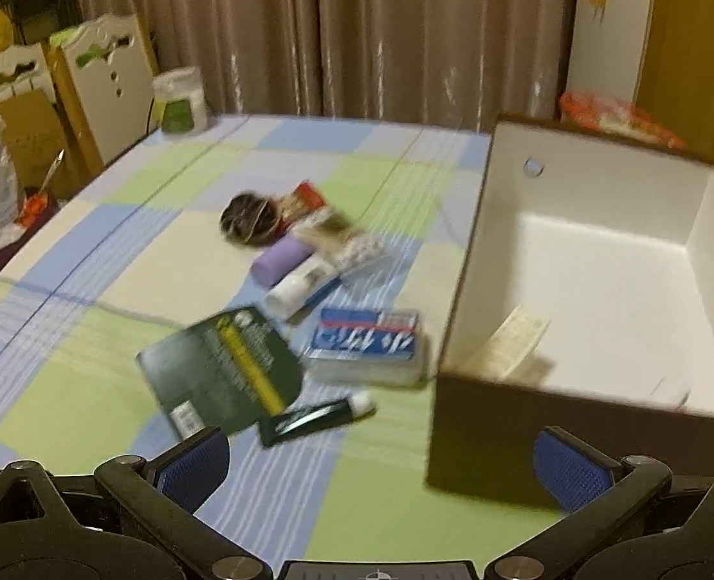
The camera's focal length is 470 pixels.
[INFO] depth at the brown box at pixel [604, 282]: 41.6 centimetres
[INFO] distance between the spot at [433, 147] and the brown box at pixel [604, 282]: 32.5 centimetres
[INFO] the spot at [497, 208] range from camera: 50.5 centimetres
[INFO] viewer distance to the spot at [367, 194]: 55.4 centimetres
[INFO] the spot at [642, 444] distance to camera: 19.5 centimetres
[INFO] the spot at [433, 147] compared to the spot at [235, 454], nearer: the spot at [235, 454]
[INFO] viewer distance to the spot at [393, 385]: 34.6 centimetres
